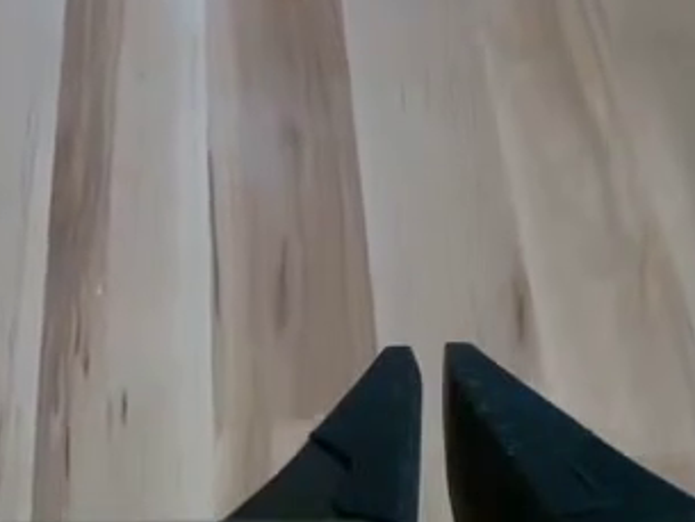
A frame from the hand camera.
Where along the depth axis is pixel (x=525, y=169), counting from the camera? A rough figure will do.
The camera is 0.22 m from pixel (x=525, y=169).
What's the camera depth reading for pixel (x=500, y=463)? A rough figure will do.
It's roughly 0.07 m from the lens.
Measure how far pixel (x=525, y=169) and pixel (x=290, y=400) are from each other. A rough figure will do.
Just about 0.10 m.
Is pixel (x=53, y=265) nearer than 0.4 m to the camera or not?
Yes
